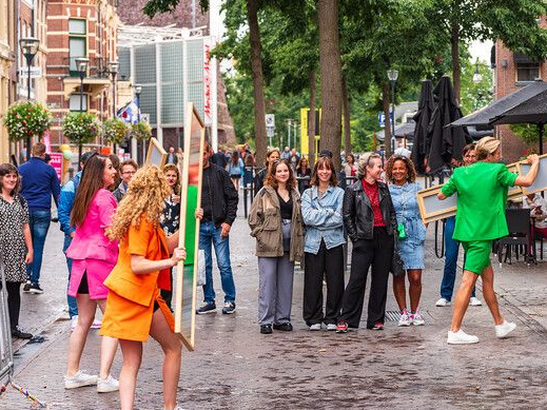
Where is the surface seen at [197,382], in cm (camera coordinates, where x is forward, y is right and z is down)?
(997, -58, 135)

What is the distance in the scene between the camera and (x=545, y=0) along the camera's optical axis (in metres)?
41.0

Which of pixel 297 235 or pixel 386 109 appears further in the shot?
pixel 386 109

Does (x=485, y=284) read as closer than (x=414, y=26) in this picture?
Yes

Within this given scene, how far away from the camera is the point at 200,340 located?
12220 mm

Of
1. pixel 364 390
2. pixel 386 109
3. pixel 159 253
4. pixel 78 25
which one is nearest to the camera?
pixel 159 253

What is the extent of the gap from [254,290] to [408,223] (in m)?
4.00

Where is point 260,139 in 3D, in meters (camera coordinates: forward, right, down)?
(29.49, -0.28, -1.47)

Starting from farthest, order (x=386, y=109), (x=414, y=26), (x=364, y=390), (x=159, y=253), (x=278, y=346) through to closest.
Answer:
(x=386, y=109) > (x=414, y=26) > (x=278, y=346) > (x=364, y=390) > (x=159, y=253)

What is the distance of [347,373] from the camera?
10.2 metres

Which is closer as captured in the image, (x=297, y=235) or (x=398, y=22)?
(x=297, y=235)

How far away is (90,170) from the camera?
9816 millimetres

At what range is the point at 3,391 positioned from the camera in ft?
28.8

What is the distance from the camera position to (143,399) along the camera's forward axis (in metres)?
9.27

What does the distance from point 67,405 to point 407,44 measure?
33024mm

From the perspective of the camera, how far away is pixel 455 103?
71.1 feet

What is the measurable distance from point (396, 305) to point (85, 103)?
184 feet

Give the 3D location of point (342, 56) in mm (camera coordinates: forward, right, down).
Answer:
(40778, 2137, -4635)

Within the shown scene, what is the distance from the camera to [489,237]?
11764 millimetres

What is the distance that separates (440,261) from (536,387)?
1062 cm

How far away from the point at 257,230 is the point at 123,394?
5.08 metres

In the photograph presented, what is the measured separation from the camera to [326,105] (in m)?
18.9

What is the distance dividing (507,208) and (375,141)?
42637 millimetres
